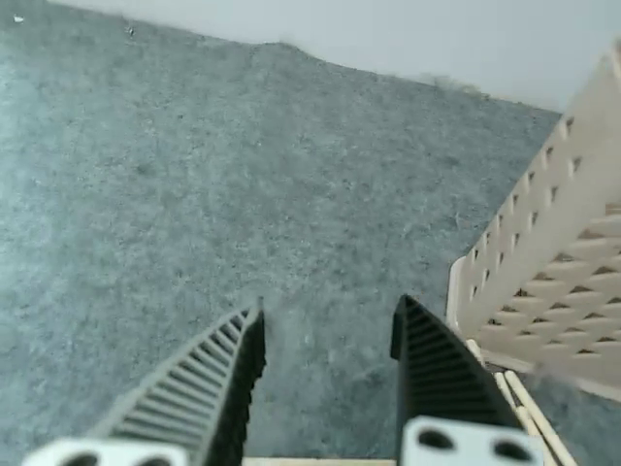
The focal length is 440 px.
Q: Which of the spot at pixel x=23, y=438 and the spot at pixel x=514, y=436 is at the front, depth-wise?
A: spot at pixel x=514, y=436
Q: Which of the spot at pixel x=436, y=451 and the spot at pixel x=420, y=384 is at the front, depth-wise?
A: spot at pixel x=436, y=451
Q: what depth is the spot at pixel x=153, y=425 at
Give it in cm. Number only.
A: 8.1
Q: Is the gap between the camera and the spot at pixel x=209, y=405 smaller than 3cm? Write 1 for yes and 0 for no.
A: 0
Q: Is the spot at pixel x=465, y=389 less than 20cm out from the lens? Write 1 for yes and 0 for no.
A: 1
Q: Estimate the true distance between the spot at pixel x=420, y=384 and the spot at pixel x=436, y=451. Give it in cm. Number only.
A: 2.1
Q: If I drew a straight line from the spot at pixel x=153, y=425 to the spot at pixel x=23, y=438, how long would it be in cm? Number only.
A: 13.5
